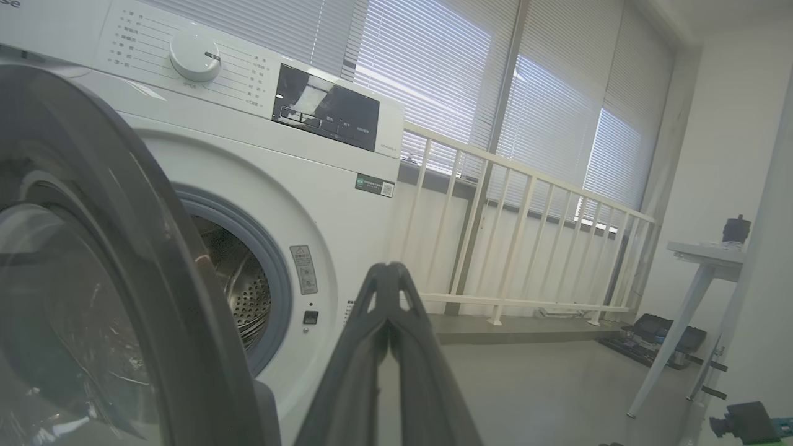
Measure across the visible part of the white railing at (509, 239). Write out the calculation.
Real span ≈ 76.0 cm
Endpoints: (486, 304), (534, 170)
Span in the image = √((534 - 486)² + (304 - 170)²) = 142 px
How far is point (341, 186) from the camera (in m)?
0.46
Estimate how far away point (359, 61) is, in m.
1.32
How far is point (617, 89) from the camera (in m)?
2.00
